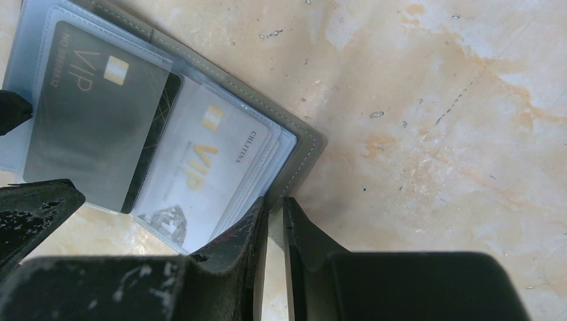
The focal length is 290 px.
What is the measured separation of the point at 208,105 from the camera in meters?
0.14

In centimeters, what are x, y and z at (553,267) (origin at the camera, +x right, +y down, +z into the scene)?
(12.3, 4.8, 13.0)

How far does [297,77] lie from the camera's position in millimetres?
138

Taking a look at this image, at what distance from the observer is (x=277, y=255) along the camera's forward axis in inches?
6.40

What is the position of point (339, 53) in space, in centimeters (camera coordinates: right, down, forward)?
(2.6, -4.9, 13.1)

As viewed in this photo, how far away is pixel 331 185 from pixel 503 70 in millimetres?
87

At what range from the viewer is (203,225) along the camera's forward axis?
0.511ft

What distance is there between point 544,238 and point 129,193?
8.06 inches

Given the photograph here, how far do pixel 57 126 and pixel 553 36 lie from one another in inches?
8.53

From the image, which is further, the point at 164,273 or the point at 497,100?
the point at 497,100

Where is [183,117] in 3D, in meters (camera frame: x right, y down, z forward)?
(-0.050, -0.022, 0.144)

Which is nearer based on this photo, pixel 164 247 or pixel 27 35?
pixel 27 35

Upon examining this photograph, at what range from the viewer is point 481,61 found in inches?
4.68

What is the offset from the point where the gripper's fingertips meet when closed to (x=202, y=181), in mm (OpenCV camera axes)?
(-38, -11, 1)

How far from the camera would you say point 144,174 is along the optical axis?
155mm

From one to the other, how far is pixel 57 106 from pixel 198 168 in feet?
0.23

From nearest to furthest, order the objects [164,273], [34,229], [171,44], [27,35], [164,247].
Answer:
[164,273] → [34,229] → [27,35] → [171,44] → [164,247]

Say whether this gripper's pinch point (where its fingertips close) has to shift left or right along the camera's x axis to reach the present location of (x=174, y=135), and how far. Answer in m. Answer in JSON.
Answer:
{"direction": "left", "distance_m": 0.052}

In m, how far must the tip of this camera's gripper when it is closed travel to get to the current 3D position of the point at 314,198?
0.02

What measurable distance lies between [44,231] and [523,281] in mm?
204

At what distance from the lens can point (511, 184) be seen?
12.6 cm

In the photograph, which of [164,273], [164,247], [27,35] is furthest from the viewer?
[164,247]

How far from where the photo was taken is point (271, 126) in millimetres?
137

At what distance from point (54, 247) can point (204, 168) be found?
15.0 centimetres

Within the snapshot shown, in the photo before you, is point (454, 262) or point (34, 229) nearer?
point (454, 262)

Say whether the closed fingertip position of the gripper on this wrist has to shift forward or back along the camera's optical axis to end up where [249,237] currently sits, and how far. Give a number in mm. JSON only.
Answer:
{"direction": "back", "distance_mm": 58}

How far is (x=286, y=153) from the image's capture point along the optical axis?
0.459 feet
